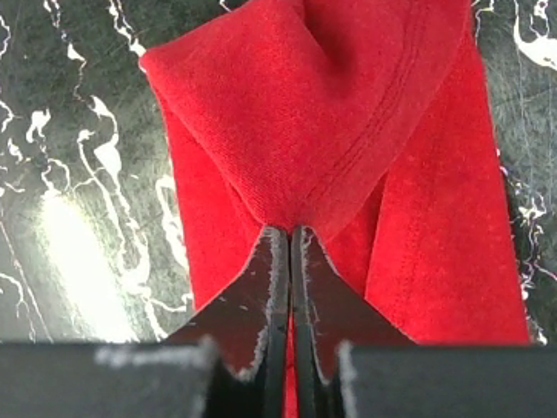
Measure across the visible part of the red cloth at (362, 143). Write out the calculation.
Physical size ≈ 16.9 cm
Opposite edges: (174, 166), (490, 128)
Size in the image = sqrt((490 - 174)^2 + (166 - 128)^2) = 318 px
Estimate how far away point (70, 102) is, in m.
0.346
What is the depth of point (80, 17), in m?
0.334
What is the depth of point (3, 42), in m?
0.346
